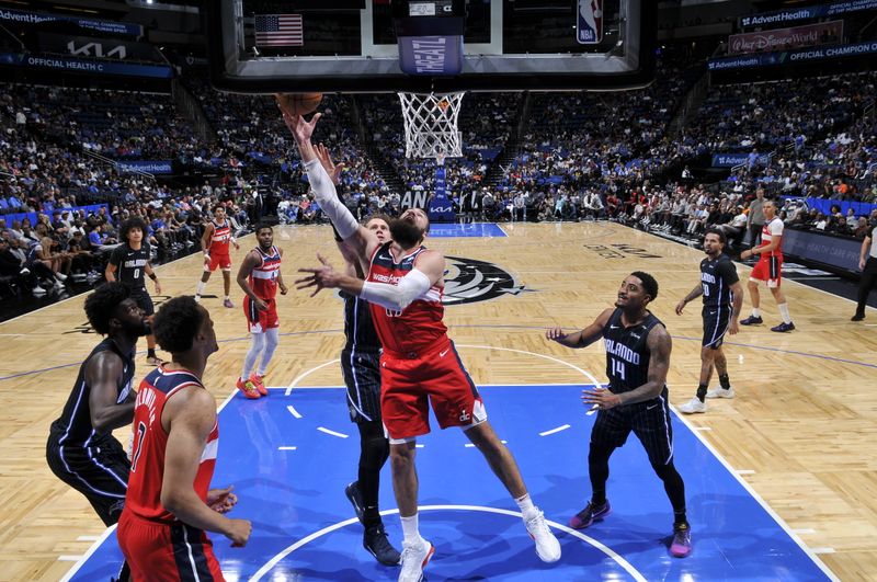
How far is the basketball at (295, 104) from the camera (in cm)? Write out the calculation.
Edge pixels: (275, 98), (322, 97)
Real size ≈ 31.8 cm
Size in the image = √((322 − 275)² + (98 − 97)²) = 47 px
Focal length ≈ 680 px
Distance = focal length × real size / size in the image = 680 × 31.8 / 47 = 460.1 cm
